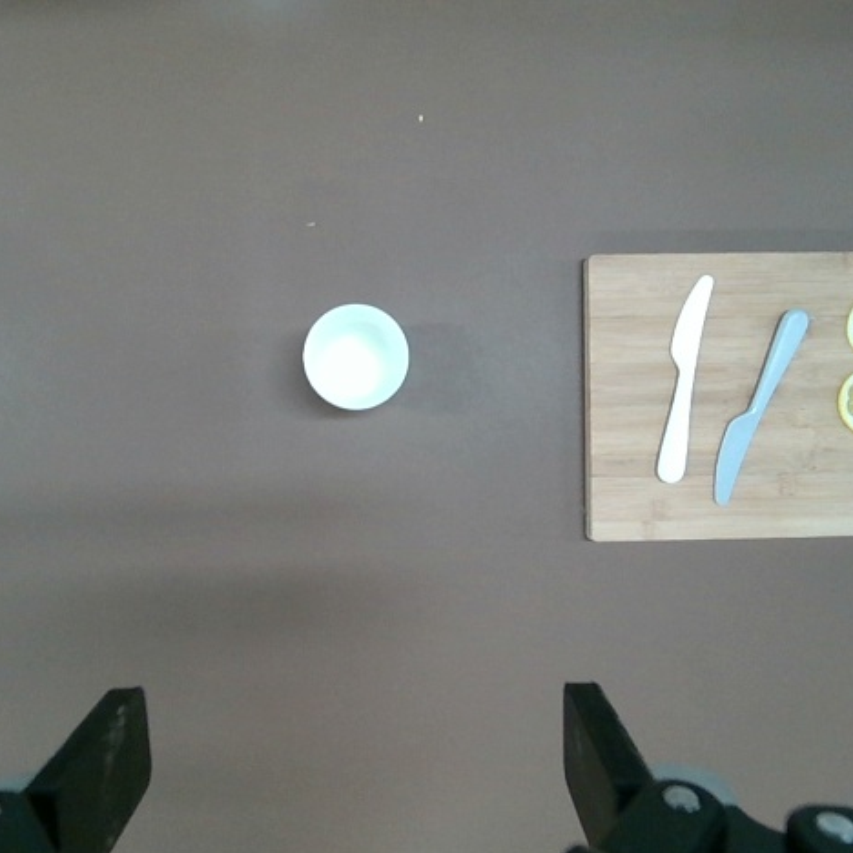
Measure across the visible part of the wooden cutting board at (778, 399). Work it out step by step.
Actual span ≈ 23.9 cm
Endpoints: (778, 252), (778, 538)
Span in pixels = 538 − 252 = 286 px
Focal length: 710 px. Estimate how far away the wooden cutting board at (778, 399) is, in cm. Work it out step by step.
Distance from the camera = focal length × actual span / span in pixels = 710 × 23.9 / 286 = 59.3 cm
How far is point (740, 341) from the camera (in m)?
0.582
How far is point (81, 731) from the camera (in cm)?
12.9
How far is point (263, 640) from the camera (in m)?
0.599
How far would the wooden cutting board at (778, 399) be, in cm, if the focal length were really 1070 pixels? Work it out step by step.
Distance from the camera = focal length × actual span / span in pixels = 1070 × 23.9 / 286 = 89.4 cm
